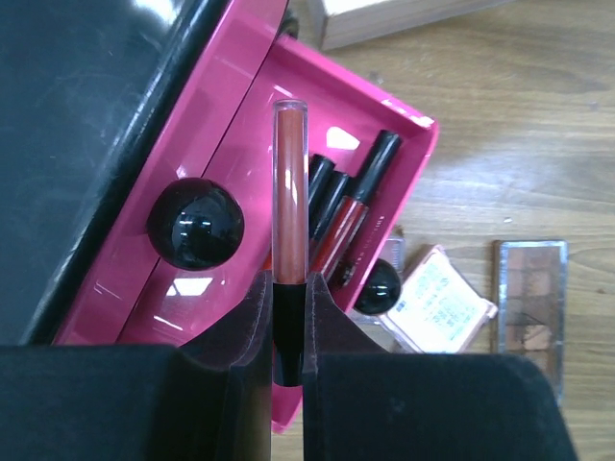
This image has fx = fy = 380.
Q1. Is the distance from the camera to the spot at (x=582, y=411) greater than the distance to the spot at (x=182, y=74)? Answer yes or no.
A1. Yes

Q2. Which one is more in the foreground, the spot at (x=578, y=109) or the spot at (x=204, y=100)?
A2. The spot at (x=204, y=100)

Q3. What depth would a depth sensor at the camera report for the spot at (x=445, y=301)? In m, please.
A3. 0.264 metres

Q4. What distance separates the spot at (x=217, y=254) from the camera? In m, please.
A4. 0.119 metres

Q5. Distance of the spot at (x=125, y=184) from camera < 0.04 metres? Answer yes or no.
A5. No

